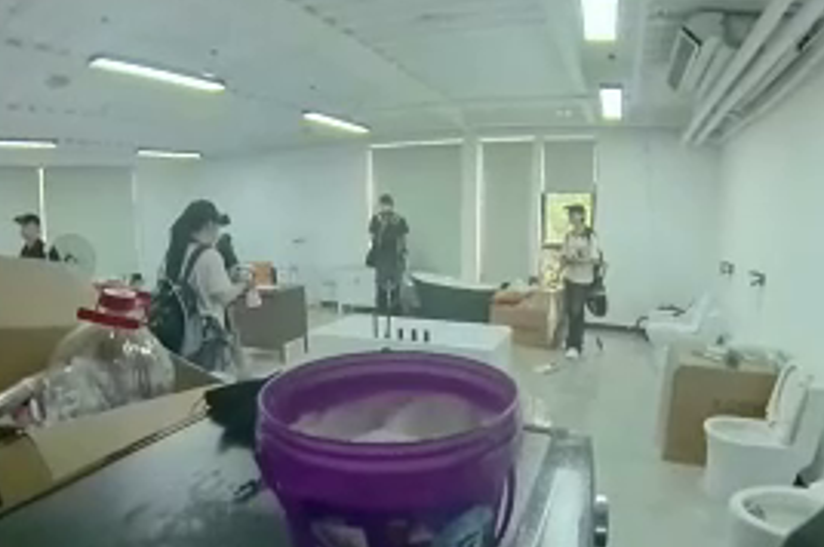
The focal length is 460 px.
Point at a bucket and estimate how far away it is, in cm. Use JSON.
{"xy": [367, 496], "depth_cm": 22.1}
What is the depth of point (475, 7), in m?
2.665
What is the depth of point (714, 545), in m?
1.836
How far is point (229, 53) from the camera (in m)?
3.196
